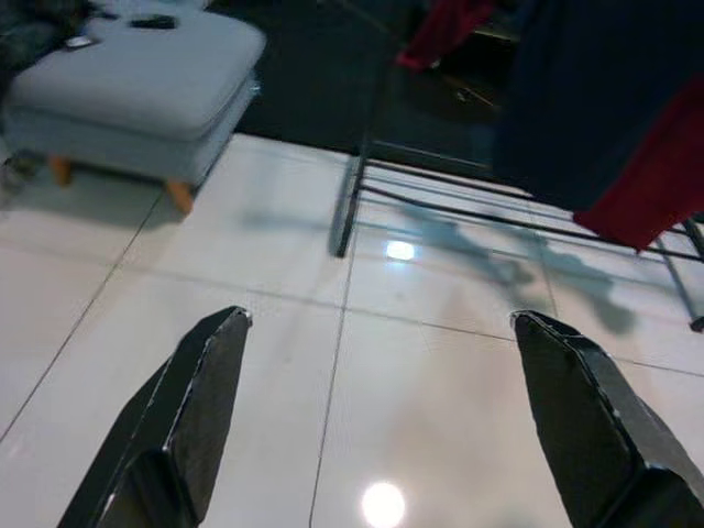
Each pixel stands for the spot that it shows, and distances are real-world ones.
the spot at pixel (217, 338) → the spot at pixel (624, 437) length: 7.4 cm
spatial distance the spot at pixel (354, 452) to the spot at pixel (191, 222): 64.6 cm
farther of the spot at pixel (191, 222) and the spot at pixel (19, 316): the spot at pixel (191, 222)
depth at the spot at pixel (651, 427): 7.0 cm
